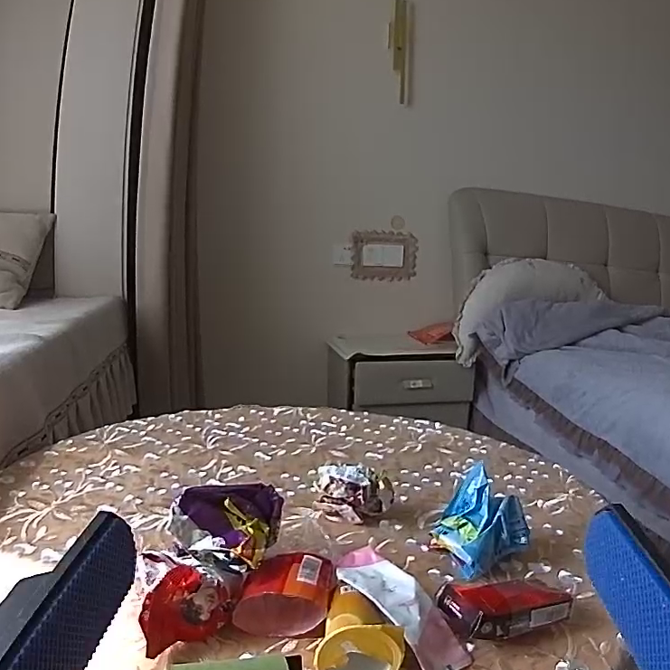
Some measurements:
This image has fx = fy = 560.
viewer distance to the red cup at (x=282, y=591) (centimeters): 37
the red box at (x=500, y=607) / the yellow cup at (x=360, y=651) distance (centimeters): 11
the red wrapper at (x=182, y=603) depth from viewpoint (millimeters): 350
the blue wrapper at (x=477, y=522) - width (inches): 3
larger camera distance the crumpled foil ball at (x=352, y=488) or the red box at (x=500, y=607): crumpled foil ball
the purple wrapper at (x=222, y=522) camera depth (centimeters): 41
